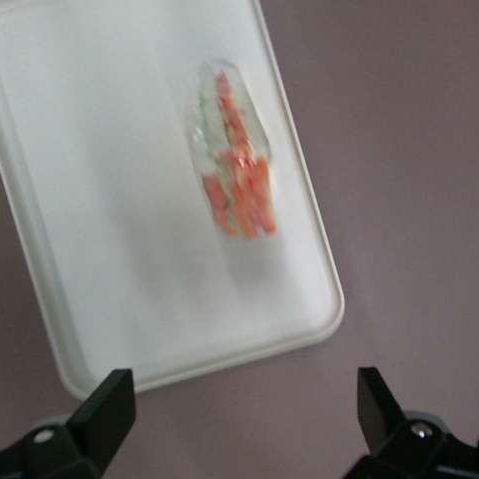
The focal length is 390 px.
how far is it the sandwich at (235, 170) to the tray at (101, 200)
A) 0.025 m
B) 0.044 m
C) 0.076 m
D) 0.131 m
D

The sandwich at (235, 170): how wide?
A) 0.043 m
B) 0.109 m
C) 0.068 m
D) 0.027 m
C

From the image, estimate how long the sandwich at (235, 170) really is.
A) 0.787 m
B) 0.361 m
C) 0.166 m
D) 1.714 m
C

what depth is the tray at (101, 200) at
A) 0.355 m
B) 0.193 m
A

